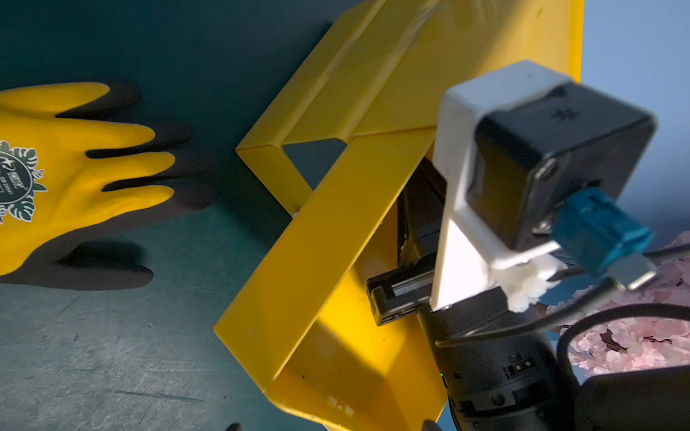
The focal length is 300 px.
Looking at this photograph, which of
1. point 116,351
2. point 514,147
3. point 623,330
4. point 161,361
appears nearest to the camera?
point 514,147

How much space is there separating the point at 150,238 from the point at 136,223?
42mm

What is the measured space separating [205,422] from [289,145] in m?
0.285

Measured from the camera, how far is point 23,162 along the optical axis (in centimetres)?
17.2

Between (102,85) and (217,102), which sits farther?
(217,102)

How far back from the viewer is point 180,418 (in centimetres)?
27.0

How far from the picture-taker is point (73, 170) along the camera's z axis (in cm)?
18.8

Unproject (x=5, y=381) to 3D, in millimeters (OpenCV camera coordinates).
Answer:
(-237, 107, 183)

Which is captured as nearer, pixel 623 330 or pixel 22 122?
pixel 22 122

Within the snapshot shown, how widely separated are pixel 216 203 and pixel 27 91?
0.136 m

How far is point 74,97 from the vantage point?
19.2 centimetres

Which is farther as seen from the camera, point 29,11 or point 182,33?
point 182,33

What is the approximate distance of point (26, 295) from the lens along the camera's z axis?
190 mm

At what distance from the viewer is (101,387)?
0.727ft

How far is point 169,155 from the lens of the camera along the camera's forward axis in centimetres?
21.5

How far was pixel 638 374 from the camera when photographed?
123 millimetres

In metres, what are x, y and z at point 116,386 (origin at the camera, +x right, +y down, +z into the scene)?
(-0.196, 0.136, 0.229)

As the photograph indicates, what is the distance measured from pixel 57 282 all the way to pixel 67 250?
0.069ft

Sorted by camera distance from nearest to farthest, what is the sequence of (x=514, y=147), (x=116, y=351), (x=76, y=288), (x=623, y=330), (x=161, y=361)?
(x=514, y=147) → (x=76, y=288) → (x=116, y=351) → (x=161, y=361) → (x=623, y=330)

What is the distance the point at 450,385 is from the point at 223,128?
265mm

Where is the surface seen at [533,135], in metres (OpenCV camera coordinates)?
(0.047, -0.018, 0.079)

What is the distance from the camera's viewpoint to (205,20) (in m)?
0.264

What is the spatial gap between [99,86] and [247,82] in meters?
0.121
